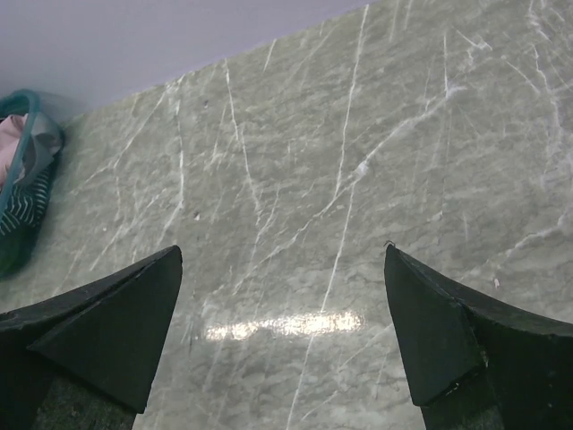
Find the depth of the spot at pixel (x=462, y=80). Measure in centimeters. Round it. 41 centimeters.
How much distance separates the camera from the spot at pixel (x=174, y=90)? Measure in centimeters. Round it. 61 centimeters.
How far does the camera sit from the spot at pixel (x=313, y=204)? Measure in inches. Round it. 17 inches.
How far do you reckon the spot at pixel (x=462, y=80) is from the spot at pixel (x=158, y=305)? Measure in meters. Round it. 0.42 meters.
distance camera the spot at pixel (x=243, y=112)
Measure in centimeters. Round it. 53 centimeters.
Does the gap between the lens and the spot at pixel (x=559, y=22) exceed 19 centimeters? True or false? True.
